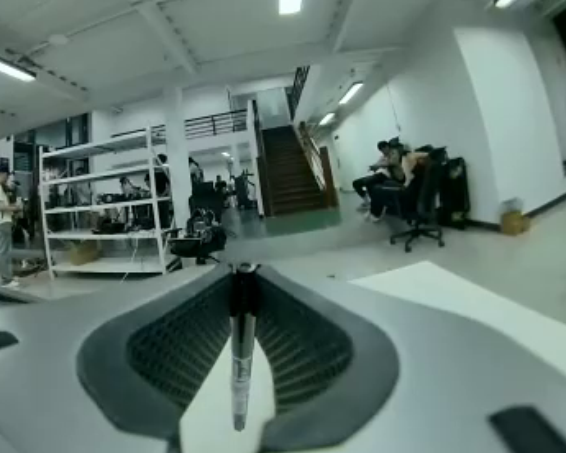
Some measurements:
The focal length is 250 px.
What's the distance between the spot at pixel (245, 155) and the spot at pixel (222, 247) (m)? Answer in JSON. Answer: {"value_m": 2.23}
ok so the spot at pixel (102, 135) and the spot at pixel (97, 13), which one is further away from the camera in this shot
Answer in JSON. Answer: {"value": "spot at pixel (102, 135)"}
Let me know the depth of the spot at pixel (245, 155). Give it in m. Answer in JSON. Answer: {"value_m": 4.40}
